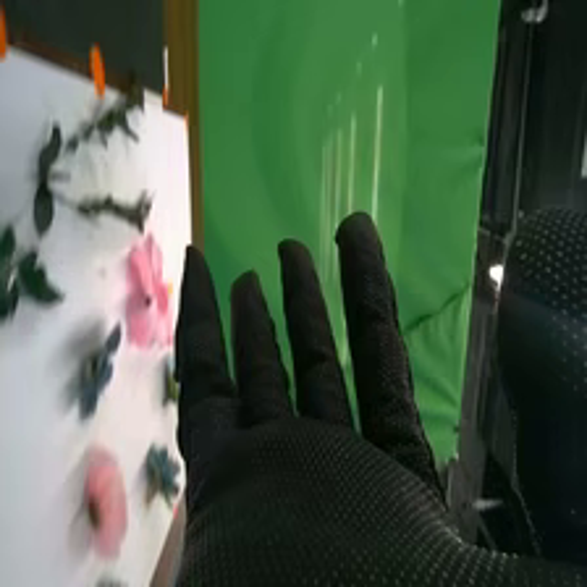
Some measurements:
Tell me how far into the scene point column 108, row 433 sits, measured from the camera. Report lengths in cm. Leave out the unit.
25.5

How far is point column 69, row 85 away from point column 119, row 72 (cm)? Leave out the unit.
6.6

So how far is point column 174, row 153 from point column 155, row 331 (cm)? Leave out the unit.
15.2

Range to point column 69, row 85 (cm)? Leave out the unit.
20.6

How much distance separates the camera from point column 174, row 153 (cm)? Leave out the unit.
39.7

Check if point column 22, row 368 is closer to camera than point column 119, row 72.
yes

Point column 155, row 331 — depth (cm)? Leave out the unit.
31.8

